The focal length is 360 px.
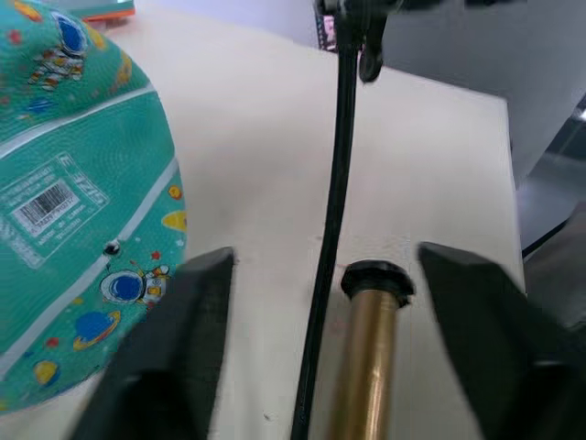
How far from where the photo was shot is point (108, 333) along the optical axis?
0.158 m

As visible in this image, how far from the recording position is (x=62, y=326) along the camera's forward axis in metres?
0.147

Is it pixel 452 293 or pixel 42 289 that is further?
pixel 42 289

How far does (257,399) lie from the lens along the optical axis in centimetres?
18.6

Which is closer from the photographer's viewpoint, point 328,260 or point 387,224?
point 328,260

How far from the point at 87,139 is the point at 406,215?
24.1 centimetres

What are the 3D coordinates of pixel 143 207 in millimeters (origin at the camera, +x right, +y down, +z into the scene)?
(-77, -5, 188)

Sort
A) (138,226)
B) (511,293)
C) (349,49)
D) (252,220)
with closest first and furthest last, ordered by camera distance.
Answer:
(511,293), (349,49), (138,226), (252,220)

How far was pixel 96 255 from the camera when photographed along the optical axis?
0.548 feet

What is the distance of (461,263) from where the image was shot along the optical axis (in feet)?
0.259

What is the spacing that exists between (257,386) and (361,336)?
0.061 metres

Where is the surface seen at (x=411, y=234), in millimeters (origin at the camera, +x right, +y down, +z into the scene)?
(97, 14, 293)

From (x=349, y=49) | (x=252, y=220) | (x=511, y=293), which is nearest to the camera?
(x=511, y=293)

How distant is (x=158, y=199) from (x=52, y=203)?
48 mm

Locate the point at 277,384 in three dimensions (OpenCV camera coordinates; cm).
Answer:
(-0.8, 9.0, 19.3)

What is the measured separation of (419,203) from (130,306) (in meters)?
0.252

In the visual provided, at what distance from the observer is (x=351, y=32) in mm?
110

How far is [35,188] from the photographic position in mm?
152

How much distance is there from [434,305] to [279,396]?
12.8cm

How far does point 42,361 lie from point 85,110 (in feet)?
0.357

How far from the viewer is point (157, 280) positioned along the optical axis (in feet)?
0.586

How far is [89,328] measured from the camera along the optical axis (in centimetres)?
15.4
